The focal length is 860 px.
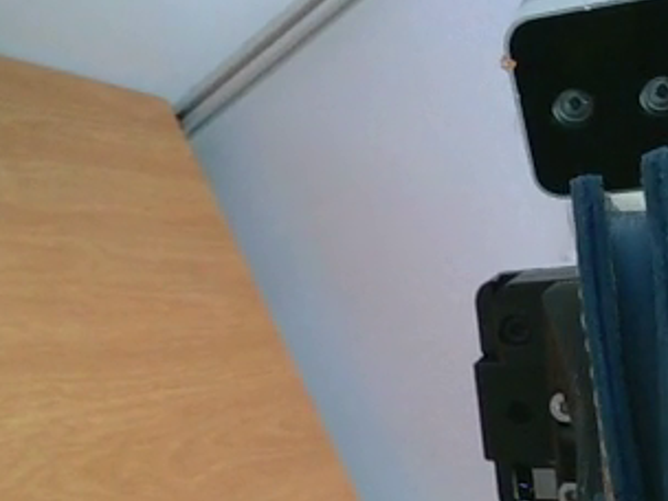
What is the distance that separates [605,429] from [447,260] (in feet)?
2.389

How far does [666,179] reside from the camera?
9.3 centimetres

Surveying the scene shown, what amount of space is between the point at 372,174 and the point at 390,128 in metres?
0.047

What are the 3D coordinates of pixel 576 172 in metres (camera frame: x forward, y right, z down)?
(0.187, 0.053, -0.017)

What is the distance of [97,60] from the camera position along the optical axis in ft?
2.714

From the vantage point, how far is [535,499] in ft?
0.704

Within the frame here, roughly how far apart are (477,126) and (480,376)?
0.610m

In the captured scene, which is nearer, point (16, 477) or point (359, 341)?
point (16, 477)

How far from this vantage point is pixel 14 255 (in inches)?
25.33

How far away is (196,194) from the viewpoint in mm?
872

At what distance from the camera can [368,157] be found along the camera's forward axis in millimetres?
855

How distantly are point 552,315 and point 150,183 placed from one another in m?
0.684

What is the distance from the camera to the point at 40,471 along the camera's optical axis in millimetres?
555

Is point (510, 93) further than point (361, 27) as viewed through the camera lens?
No

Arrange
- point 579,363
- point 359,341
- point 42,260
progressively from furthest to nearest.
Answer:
point 359,341 → point 42,260 → point 579,363

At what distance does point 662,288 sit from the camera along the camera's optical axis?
9.3 cm

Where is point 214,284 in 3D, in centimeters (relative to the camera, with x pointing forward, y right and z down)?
(81.1, -10.8, 3.3)

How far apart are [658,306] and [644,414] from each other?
0.043 ft

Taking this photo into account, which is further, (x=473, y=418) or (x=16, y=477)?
(x=473, y=418)

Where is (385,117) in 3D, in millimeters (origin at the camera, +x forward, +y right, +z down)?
(848, 52, -126)

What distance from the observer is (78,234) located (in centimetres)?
71.1

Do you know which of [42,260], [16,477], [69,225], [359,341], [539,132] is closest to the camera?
[539,132]

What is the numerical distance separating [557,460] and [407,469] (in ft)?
2.111
